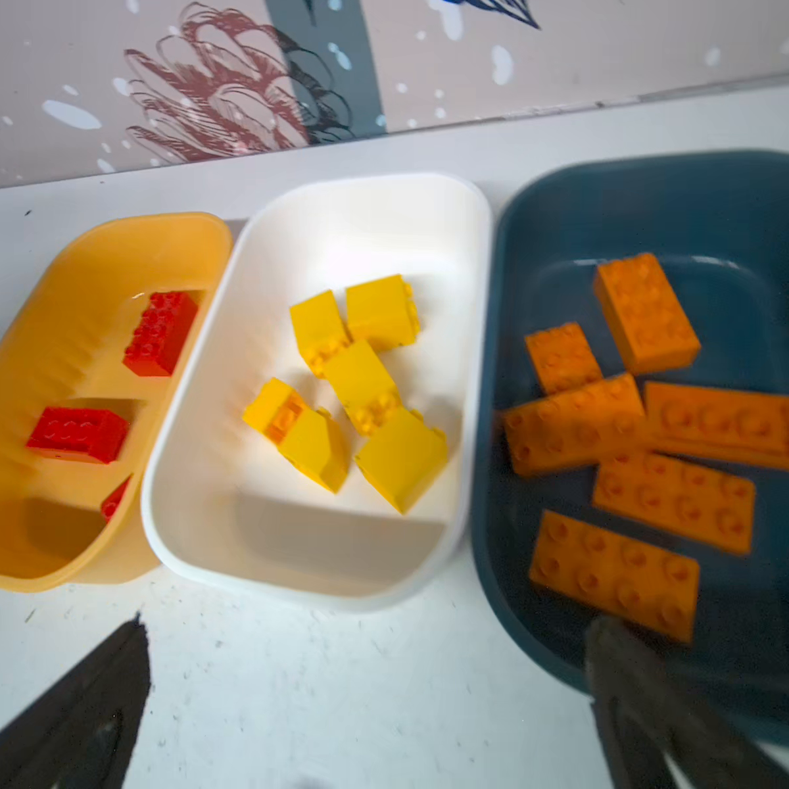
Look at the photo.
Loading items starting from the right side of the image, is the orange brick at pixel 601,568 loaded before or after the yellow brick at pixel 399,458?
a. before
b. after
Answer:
a
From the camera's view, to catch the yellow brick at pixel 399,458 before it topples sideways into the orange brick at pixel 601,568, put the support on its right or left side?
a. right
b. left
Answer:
a
